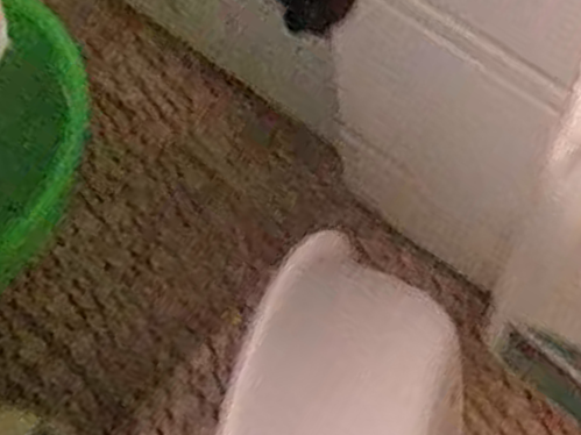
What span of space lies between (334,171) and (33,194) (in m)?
0.424

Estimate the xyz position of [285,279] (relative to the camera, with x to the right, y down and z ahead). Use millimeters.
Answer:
(-3, 47, 695)

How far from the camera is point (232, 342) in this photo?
1.153 meters

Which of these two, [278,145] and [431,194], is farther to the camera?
[278,145]

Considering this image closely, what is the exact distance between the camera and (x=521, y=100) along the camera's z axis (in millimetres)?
692

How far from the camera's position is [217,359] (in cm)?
113.0

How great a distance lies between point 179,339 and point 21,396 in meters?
0.206

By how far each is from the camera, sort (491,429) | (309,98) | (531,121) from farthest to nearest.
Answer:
(309,98) → (491,429) → (531,121)

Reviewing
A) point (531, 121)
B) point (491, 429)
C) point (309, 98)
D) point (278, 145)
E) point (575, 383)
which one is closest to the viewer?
point (531, 121)

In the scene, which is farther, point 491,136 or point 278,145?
point 278,145

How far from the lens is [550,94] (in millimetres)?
659

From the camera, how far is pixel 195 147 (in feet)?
4.434

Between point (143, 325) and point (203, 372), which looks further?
point (143, 325)

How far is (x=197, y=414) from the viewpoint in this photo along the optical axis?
3.568 ft

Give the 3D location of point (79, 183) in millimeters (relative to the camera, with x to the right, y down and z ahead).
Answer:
(-300, -51, 1340)

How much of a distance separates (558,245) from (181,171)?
65.6 centimetres

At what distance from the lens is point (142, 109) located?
1.377 metres

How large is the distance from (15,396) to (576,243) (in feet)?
2.448

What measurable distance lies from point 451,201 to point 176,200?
514 millimetres

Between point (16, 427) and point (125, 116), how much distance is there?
0.463 meters

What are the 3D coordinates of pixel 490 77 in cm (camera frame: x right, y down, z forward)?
(15.6, -11.0, 69.6)

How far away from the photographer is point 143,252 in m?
1.296

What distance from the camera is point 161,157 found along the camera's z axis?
1.352m
